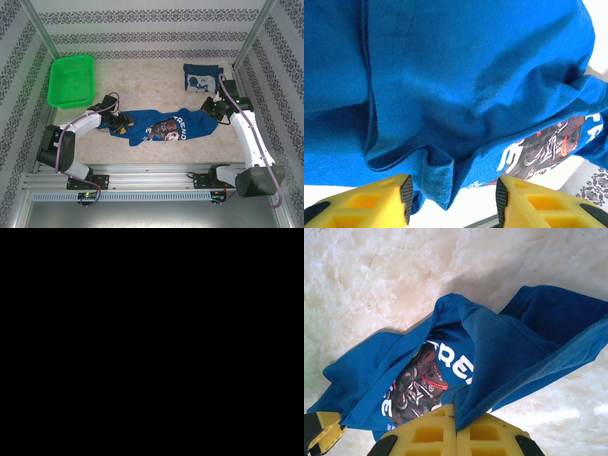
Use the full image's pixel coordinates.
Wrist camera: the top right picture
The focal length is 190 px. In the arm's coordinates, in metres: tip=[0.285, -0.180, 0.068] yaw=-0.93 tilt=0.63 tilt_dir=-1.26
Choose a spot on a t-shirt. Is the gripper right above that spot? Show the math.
T-shirt: pixel (460, 85)
Where the gripper would land: (445, 171)
Error right in the image ≈ 0.033 m
Error up in the image ≈ 0.026 m
Image right, in the arm's axes = (cos(yaw), sin(yaw)) = (cos(-0.93), sin(-0.93)) = (0.598, -0.802)
Image up, in the arm's axes = (-sin(yaw), cos(yaw)) = (0.802, 0.598)
Move = error right · image right + error up · image up = 0.033 · (0.598, -0.802) + 0.026 · (0.802, 0.598) = (0.041, -0.011) m
New position = tip + move = (0.285, -0.180) + (0.041, -0.011) = (0.326, -0.191) m
Distance to move = √(0.041² + (-0.011)²) = 0.042 m
Lined up (within 0.02 m)? 0.042 ≥ 0.02, so no
